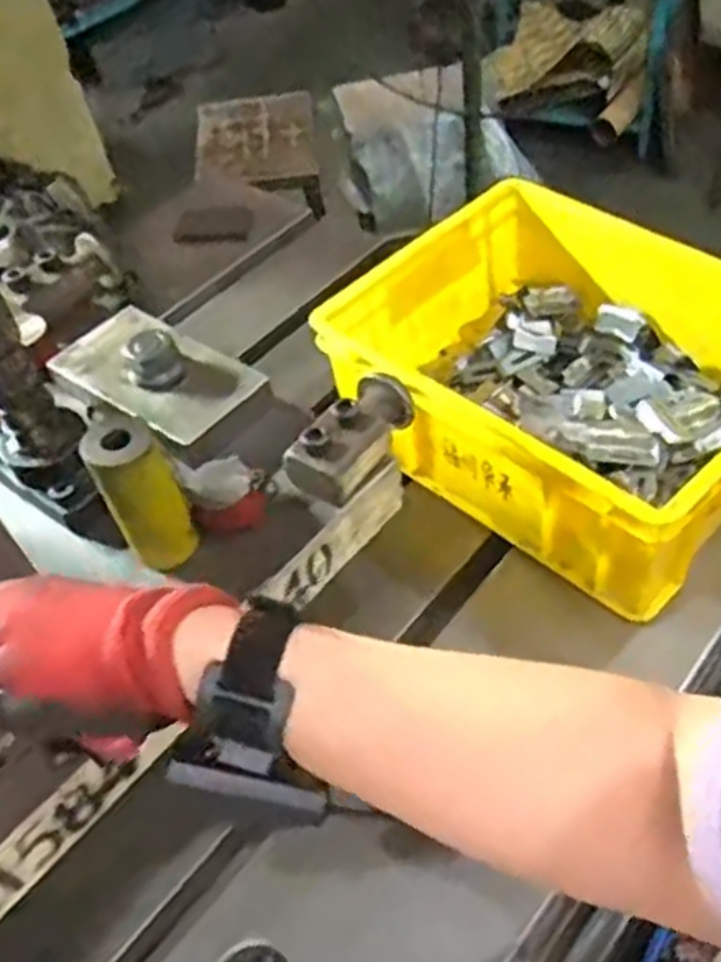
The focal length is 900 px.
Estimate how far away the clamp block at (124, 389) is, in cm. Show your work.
Endpoints: (79, 338), (245, 428)
Actual size ≈ 13.4 cm
Size in the image = √((245 - 79)² + (428 - 338)²) = 189 px
Depth = focal length · actual size / size in the image = 900 · 13.4 / 189 = 63.8 cm
